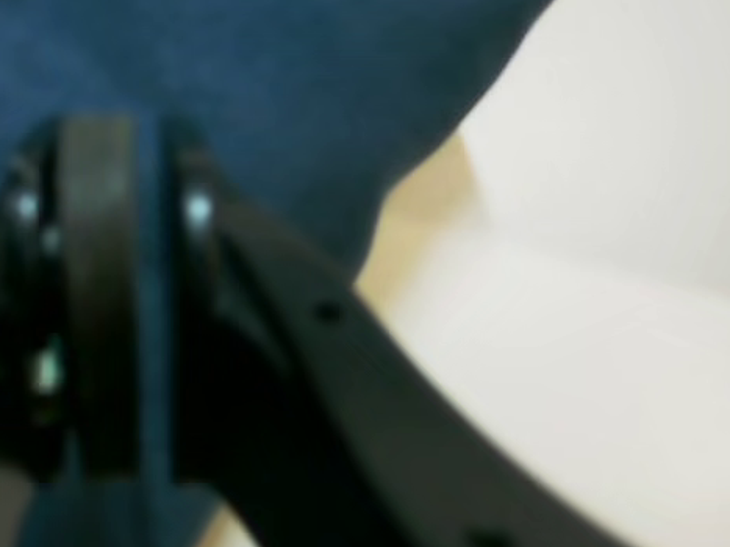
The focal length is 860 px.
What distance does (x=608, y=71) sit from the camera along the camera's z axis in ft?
0.847

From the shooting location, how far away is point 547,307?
0.808ft

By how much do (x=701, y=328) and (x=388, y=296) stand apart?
97mm

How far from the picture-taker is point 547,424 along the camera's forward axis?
0.804 ft

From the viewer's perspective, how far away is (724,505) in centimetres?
27.1

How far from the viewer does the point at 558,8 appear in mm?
251

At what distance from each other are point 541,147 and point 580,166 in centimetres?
1.3

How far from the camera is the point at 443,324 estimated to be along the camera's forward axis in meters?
0.231

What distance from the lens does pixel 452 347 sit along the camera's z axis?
233 millimetres

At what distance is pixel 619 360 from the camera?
0.257m

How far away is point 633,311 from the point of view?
260 millimetres

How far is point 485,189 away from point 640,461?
85mm

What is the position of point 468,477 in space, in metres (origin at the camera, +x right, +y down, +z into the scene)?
(0.007, 0.015, 0.066)

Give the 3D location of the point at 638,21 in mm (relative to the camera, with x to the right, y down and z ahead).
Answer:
(73, -71, 264)

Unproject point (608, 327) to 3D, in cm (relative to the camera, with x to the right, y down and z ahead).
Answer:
(6.2, 1.4, 25.5)

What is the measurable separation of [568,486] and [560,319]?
44mm

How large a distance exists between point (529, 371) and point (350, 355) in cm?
17.2
